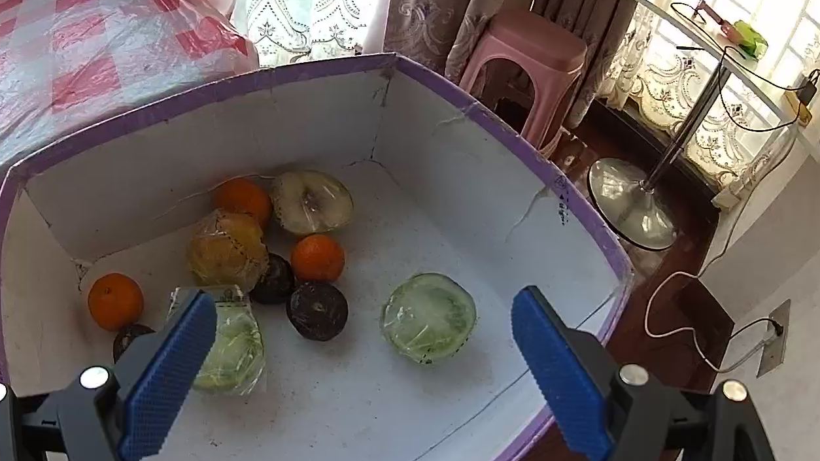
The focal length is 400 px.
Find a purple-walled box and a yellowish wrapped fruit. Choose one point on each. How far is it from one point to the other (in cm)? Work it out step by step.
Purple-walled box: pixel (583, 214), depth ~ 22.6 cm
Yellowish wrapped fruit: pixel (228, 248), depth ~ 24.8 cm
Difference in the image plane ~ 22.6 cm
Depth difference = 24.8 - 22.6 = 2.2 cm
Straight-line distance = sqrt(difference in the image plane**2 + depth difference**2) = sqrt(22.6**2 + 2.2**2) = 22.7 cm
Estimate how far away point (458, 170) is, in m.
0.308
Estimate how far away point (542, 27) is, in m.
1.030
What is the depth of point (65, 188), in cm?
21.4
